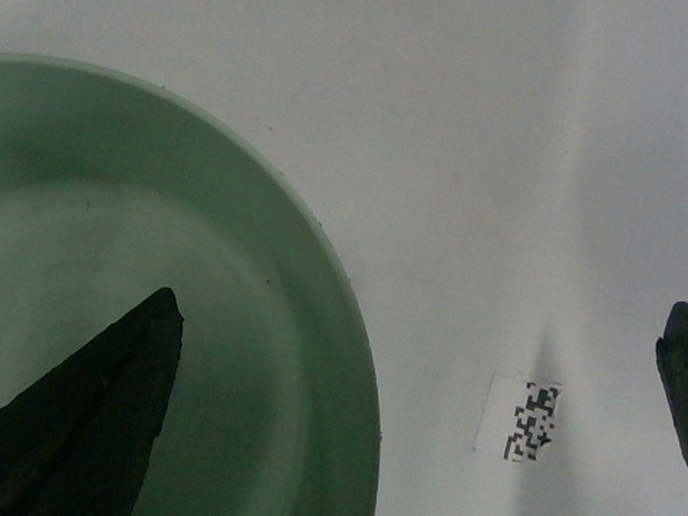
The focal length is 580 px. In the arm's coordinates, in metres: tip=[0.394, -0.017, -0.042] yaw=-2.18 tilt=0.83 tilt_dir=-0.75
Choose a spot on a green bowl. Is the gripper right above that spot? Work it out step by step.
Green bowl: at (54, 284)
Going straight down, the gripper lands at: (388, 322)
Offset right in the picture ~ -0.074 m
Offset up in the picture ~ 0.007 m
Picture right, in the arm's axes = (cos(yaw), sin(yaw)) = (cos(-2.18), sin(-2.18)) = (-0.572, -0.820)
Picture up, in the arm's axes = (-sin(yaw), cos(yaw)) = (0.820, -0.572)
Move = offset right * picture right + offset up * picture up = -0.074 * (-0.572, -0.820) + 0.007 * (0.820, -0.572) = (0.048, 0.057) m
New position = tip + move = (0.394, -0.017) + (0.048, 0.057) = (0.442, 0.040) m
Distance to move = sqrt(0.048**2 + 0.057**2) = 0.075 m
Lined up (within 0.02 m)? 0.075 >= 0.02, so no
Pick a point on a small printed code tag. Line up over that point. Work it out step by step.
Small printed code tag: at (529, 419)
Going straight down, the gripper lands at: (388, 322)
Offset right in the picture ~ 0.034 m
Offset up in the picture ~ -0.020 m
Picture right, in the arm's axes = (cos(yaw), sin(yaw)) = (cos(-2.18), sin(-2.18)) = (-0.572, -0.820)
Picture up, in the arm's axes = (-sin(yaw), cos(yaw)) = (0.820, -0.572)
Move = offset right * picture right + offset up * picture up = 0.034 * (-0.572, -0.820) + (-0.020) * (0.820, -0.572) = (-0.036, -0.016) m
New position = tip + move = (0.394, -0.017) + (-0.036, -0.016) = (0.358, -0.033) m
Distance to move = sqrt((-0.036)**2 + (-0.016)**2) = 0.039 m
Already lined up (within 0.02 m)? 0.039 >= 0.02, so no
